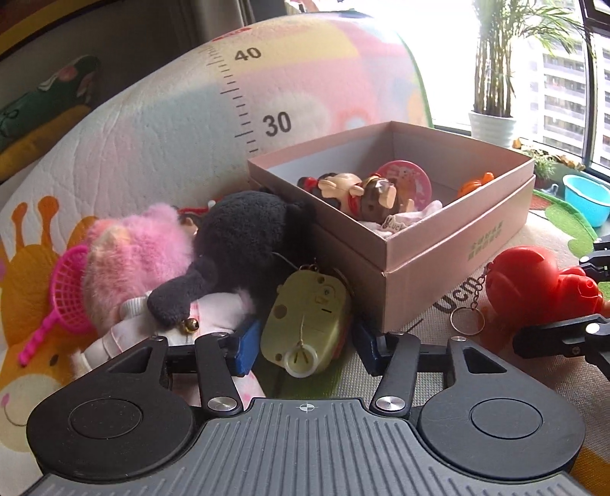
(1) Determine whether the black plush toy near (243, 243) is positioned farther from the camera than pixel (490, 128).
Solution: no
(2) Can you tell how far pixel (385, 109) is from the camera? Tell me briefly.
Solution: Roughly 340 millimeters.
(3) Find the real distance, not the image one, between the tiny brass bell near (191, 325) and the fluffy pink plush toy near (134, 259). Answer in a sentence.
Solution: It comes to 54 millimeters.
